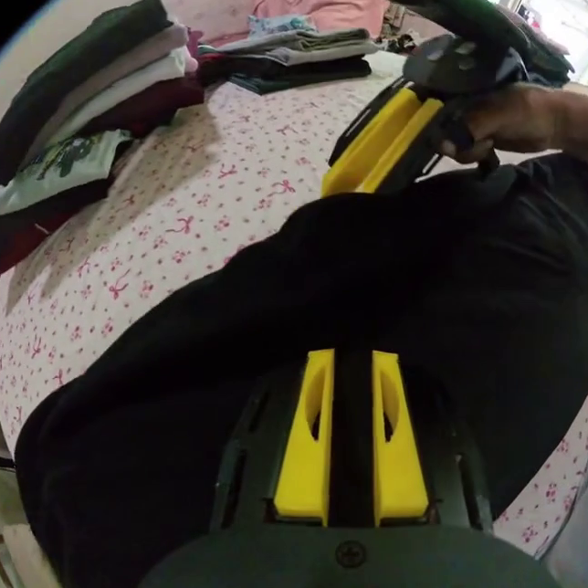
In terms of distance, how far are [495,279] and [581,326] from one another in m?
0.13

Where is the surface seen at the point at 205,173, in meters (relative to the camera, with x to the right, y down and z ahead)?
(-0.131, -0.177, 0.357)

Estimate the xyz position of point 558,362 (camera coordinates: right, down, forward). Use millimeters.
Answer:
(246, 49, 151)

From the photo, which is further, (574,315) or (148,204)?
(148,204)

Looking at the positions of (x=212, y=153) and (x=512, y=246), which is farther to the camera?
(x=212, y=153)

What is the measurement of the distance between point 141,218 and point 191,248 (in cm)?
12.2

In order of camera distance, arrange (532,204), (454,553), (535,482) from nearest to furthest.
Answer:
1. (454,553)
2. (535,482)
3. (532,204)

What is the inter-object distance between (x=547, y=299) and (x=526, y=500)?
0.21 m

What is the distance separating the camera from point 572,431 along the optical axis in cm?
13.5

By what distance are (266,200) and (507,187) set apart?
304mm

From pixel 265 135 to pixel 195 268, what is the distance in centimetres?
26.0

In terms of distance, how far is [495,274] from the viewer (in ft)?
0.66

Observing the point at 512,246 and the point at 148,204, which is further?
the point at 148,204

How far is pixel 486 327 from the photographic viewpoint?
0.582ft

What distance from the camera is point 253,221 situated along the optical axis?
11.61 inches

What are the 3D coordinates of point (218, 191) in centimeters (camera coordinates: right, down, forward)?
(-10.1, -13.5, 33.0)

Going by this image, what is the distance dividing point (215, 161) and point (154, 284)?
0.691 feet

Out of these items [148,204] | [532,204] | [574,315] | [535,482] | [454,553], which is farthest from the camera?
[148,204]

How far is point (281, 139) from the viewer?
0.38 metres

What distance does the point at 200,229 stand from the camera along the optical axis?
30.0cm

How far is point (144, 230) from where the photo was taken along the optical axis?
0.32 m

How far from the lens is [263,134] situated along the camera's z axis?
39.4 cm

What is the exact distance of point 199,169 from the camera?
1.196ft
